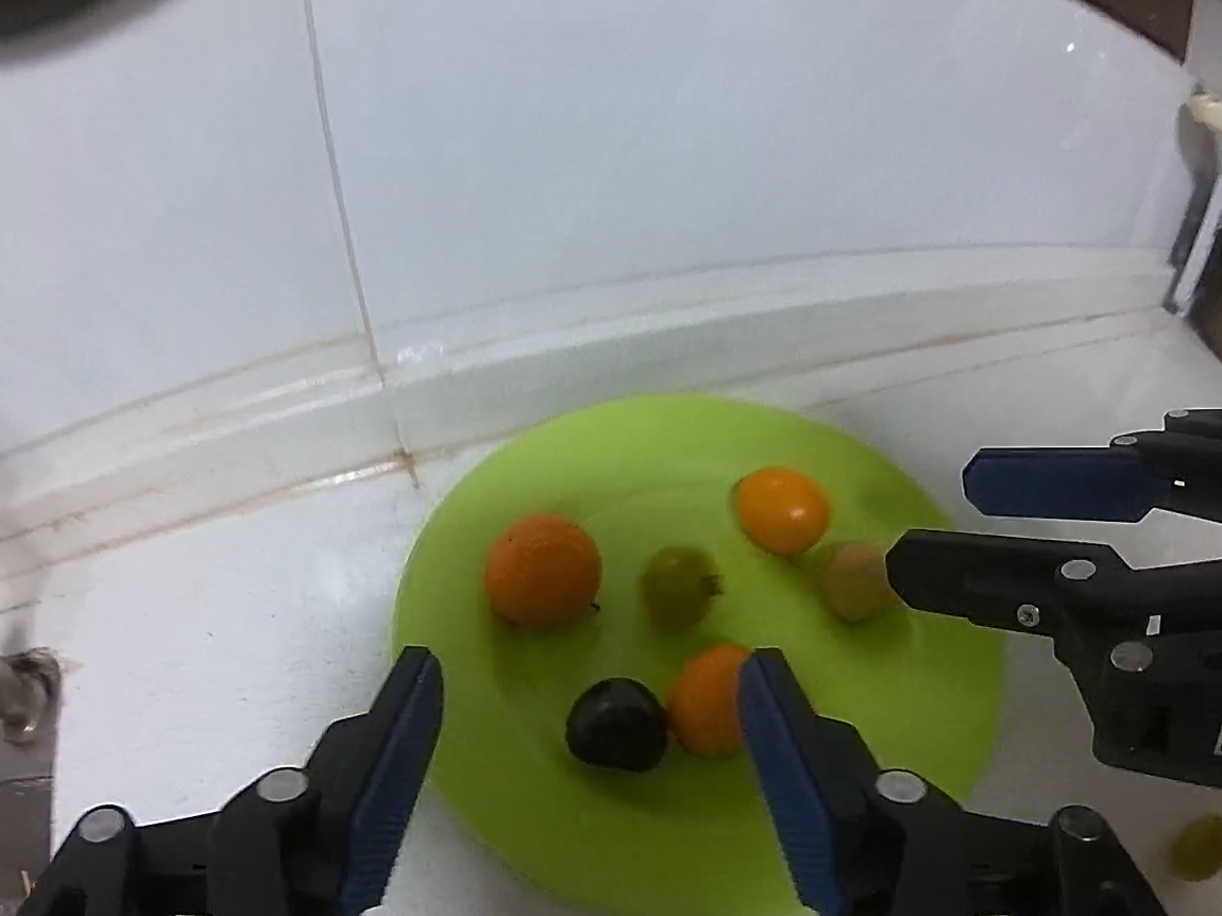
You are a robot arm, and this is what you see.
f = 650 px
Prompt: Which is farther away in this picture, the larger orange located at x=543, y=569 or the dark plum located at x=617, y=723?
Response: larger orange

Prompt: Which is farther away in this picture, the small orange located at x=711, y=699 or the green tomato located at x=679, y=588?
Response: green tomato

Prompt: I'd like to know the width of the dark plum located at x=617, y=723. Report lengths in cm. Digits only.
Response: 2.9

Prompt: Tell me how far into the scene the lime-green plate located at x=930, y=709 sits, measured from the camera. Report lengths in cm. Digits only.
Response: 19.0

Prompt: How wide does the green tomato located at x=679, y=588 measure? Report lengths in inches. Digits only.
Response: 1.0

